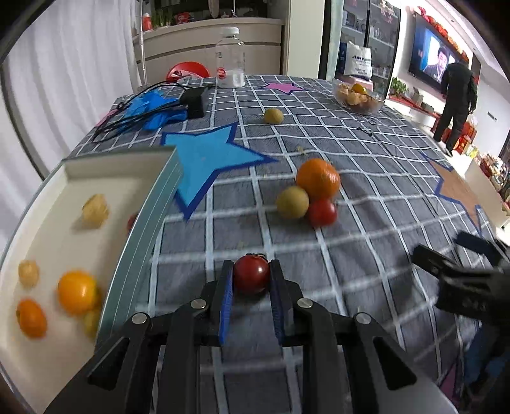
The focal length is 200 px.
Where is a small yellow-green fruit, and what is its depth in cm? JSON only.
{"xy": [293, 202], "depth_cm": 14.1}
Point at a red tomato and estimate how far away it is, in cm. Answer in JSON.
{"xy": [321, 213], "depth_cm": 14.1}
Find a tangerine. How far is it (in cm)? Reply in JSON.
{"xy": [317, 177], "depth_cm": 14.7}
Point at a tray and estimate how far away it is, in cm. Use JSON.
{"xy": [135, 182], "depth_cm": 18.2}
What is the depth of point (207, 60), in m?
1.089
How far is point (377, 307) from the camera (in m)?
0.107
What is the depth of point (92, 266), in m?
0.121
